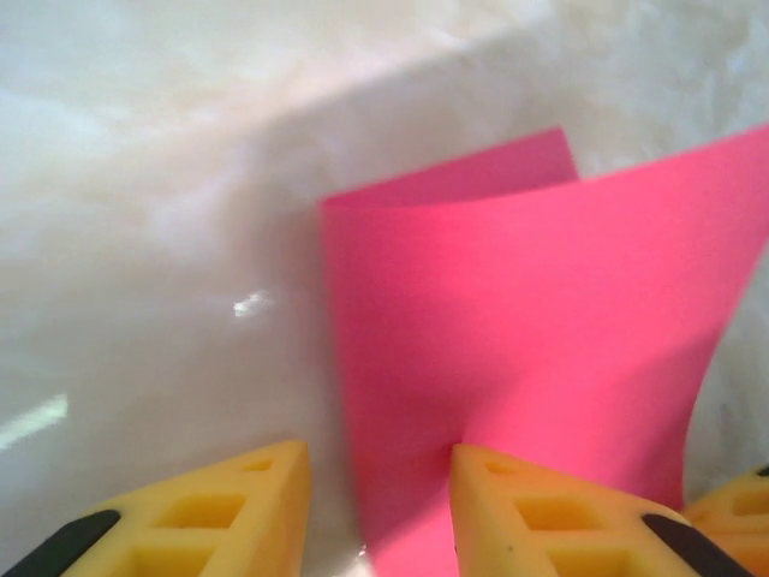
> Relative to the TCP, is the pink sheet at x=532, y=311 off to the right?
yes
